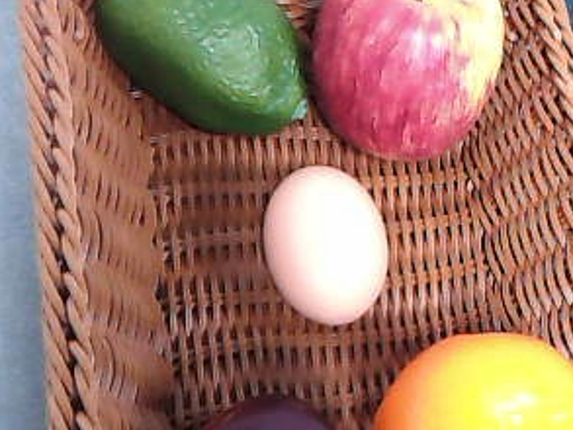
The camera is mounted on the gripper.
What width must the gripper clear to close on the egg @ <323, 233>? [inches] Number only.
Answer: 1.7
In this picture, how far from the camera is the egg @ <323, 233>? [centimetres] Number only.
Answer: 30.2
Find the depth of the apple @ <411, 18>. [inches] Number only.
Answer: 12.0
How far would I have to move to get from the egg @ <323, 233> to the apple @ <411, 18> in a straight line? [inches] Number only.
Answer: 3.1
